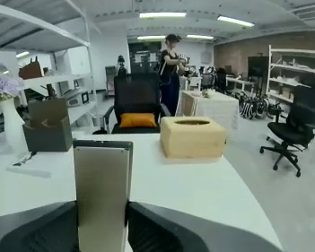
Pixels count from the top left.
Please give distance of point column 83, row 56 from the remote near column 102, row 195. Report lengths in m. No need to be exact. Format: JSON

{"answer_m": 5.46}

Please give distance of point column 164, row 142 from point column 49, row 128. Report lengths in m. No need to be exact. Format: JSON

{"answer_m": 0.35}

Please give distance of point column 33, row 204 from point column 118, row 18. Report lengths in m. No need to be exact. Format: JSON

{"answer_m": 4.79}

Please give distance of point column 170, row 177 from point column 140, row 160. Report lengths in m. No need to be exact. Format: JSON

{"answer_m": 0.09}

